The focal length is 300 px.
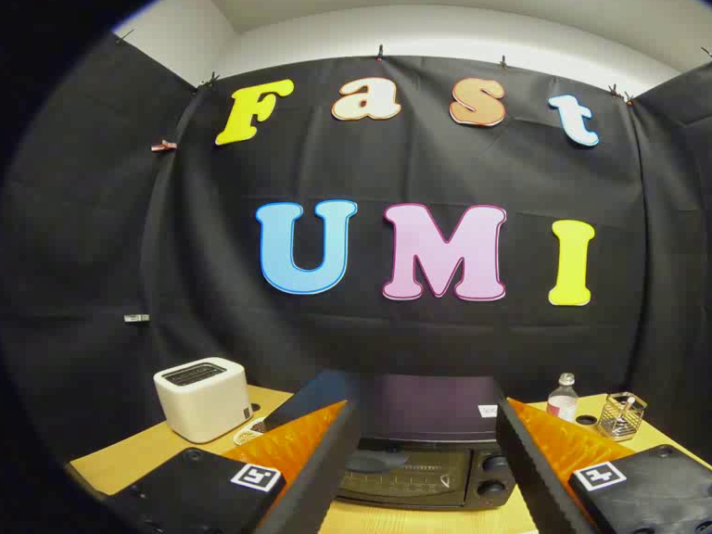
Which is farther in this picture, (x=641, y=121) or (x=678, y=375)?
(x=641, y=121)

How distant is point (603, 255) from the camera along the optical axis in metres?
0.753

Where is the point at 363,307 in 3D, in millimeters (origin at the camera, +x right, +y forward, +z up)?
(20, 858, -131)

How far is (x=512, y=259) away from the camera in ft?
2.634

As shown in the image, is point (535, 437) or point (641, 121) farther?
point (641, 121)

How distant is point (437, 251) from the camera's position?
837 mm

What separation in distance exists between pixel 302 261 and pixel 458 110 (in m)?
0.768

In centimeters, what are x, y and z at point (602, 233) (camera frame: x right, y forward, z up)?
(79.9, 75.9, 14.5)

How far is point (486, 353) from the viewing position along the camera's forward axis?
0.791 meters

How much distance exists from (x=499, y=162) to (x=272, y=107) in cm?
85.3

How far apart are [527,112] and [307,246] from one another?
0.928 meters

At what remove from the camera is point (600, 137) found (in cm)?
77.7

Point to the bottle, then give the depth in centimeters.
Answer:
(563, 399), 41.6 centimeters

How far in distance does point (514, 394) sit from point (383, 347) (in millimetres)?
450

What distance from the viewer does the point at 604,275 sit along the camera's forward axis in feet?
2.453

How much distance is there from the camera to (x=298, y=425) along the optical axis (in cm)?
11.3

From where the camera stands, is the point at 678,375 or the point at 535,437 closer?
the point at 535,437

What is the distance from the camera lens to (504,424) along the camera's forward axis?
0.104 meters

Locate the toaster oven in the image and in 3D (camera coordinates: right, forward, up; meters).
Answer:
[424,454], at (0.064, 0.279, -0.247)
